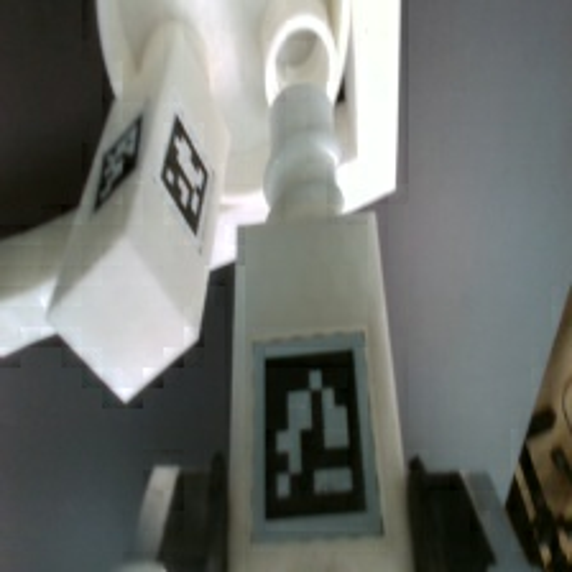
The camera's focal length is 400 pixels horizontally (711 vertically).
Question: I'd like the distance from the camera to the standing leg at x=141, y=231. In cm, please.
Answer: The standing leg at x=141, y=231 sits about 12.9 cm away.

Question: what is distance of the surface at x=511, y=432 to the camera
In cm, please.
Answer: 40.4 cm.

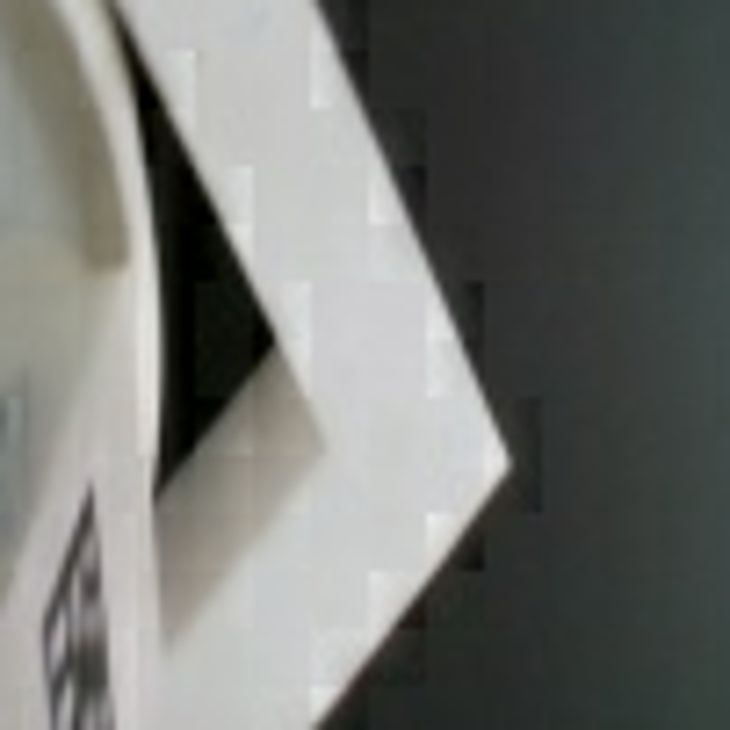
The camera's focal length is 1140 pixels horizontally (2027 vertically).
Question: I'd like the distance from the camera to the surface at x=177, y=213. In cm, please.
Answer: The surface at x=177, y=213 sits about 18.1 cm away.

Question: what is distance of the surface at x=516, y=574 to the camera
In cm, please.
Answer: 21.4 cm.

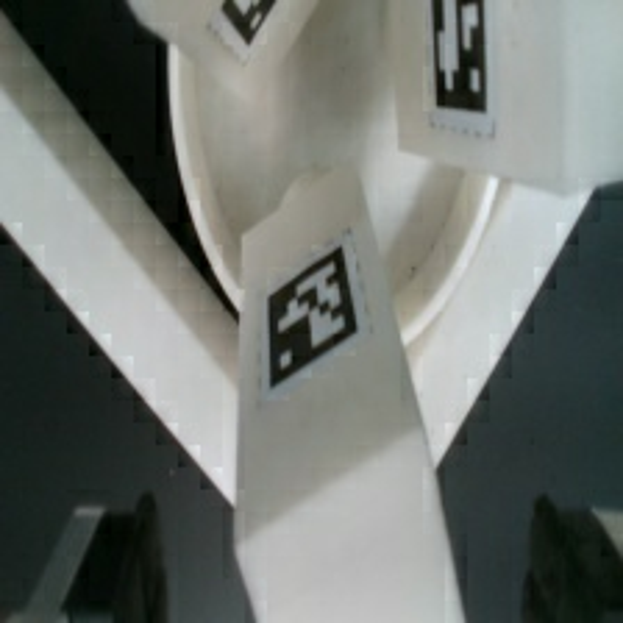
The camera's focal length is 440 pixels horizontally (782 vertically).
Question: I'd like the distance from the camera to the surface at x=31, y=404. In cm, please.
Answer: The surface at x=31, y=404 sits about 17.1 cm away.

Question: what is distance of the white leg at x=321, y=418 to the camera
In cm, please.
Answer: 8.2 cm.

